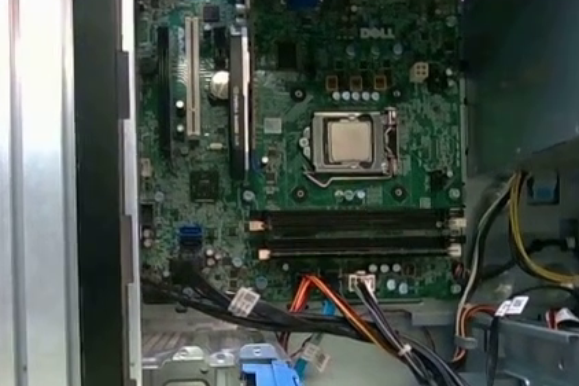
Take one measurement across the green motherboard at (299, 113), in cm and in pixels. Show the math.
True size ≈ 19.9 cm
Opposite edges: (298, 275), (300, 10)
Apparent size = √((300 − 298)² + (275 − 10)²) = 265 px
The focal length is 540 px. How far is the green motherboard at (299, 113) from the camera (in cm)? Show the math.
Distance = focal length × true size ÷ apparent size = 540 × 19.9 ÷ 265 = 40.6 cm
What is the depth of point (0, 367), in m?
0.415
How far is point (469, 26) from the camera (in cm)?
41.1
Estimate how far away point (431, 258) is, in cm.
41.4
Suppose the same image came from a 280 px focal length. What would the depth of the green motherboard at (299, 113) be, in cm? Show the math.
Distance = focal length × true size ÷ apparent size = 280 × 19.9 ÷ 265 = 21.0 cm
